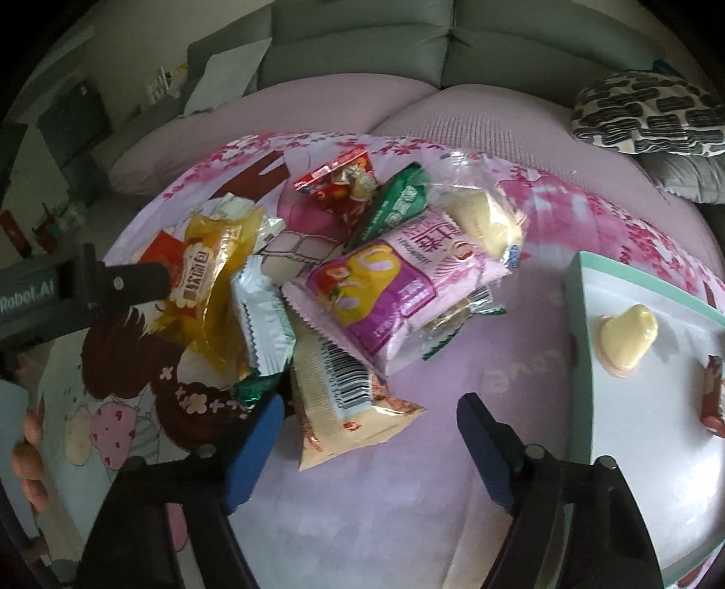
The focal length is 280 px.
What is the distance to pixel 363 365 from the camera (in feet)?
0.38

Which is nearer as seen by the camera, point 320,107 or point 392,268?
point 392,268

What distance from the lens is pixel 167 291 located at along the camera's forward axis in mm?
112

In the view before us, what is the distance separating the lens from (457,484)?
0.389ft

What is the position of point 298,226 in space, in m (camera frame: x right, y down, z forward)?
(-0.059, -0.079, 0.224)

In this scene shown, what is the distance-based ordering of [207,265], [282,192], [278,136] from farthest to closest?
[278,136] > [282,192] > [207,265]

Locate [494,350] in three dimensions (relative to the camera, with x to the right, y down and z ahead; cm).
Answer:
(7.5, 1.8, 15.3)

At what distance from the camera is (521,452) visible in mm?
66

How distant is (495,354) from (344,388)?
0.306 feet

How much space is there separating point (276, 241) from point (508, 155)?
1.006 feet

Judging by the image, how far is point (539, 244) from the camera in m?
0.19

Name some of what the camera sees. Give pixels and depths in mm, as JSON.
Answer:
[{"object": "beige packet", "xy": [344, 399], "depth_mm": 112}]

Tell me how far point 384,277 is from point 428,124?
37.3cm

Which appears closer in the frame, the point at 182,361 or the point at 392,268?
the point at 392,268

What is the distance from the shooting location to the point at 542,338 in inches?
5.97

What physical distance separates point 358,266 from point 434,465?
0.10 meters

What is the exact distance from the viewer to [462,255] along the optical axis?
12.5 centimetres

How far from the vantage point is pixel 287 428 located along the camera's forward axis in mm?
144
